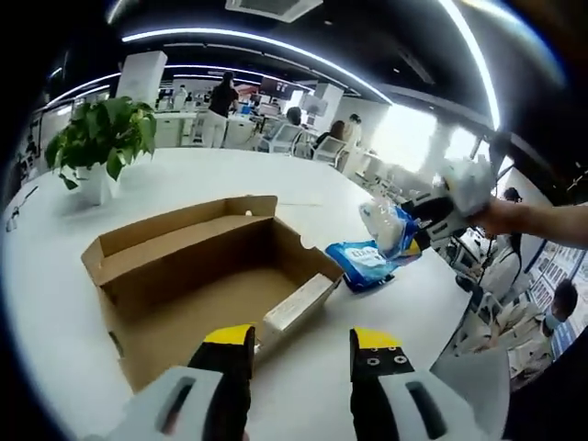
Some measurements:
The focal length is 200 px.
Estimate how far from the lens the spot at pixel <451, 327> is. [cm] The depth is 35.5 centimetres.
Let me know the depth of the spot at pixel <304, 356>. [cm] Roughly 23.7 centimetres.
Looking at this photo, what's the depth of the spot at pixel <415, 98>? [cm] Looks like 305.8 centimetres.
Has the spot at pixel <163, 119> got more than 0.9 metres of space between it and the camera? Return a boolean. True
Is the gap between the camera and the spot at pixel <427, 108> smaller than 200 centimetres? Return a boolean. False
